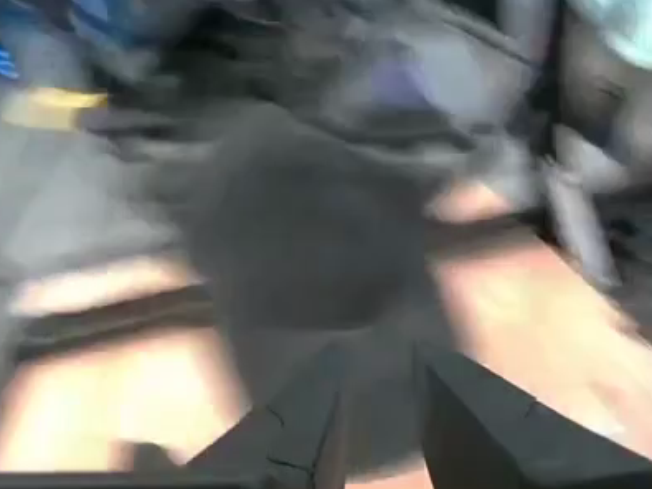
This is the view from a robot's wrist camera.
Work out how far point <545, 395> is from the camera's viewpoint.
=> 51.4 cm
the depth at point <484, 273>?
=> 67.4 cm
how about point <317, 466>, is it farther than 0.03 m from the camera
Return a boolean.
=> true
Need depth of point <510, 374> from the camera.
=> 54.2 cm
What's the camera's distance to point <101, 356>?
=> 64.7 cm
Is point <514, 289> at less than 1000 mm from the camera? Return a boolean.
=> true
